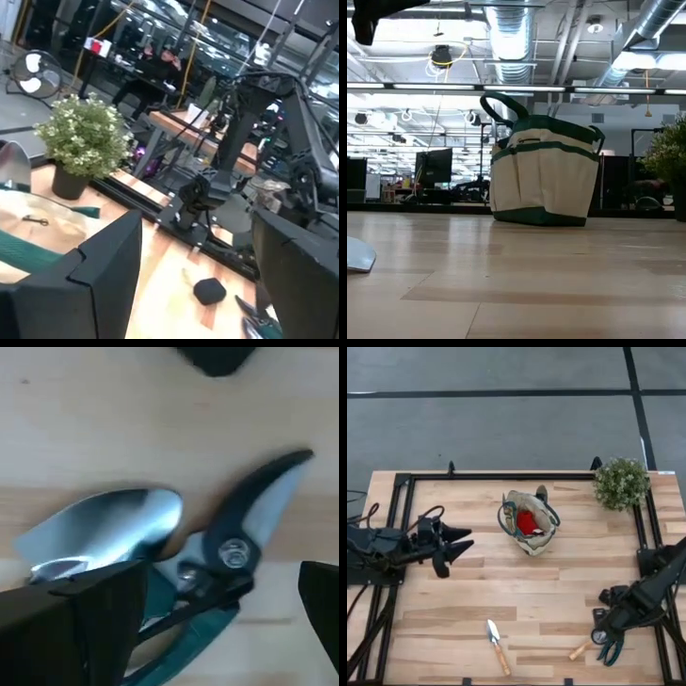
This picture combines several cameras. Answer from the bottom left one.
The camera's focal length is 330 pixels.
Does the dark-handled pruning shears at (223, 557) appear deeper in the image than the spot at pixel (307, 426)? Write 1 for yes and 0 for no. 1
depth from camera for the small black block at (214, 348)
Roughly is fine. 10 centimeters or so.
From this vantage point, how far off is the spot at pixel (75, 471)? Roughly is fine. 13 centimeters from the camera.
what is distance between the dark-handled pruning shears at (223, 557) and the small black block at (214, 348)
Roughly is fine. Estimated: 8 centimeters.
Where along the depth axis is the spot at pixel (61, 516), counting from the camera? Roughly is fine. About 14 centimeters.
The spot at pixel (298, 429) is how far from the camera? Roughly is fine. Depth: 12 centimeters.
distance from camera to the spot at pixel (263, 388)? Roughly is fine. Roughly 11 centimeters.
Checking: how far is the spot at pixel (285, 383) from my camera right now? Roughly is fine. Its depth is about 11 centimeters.
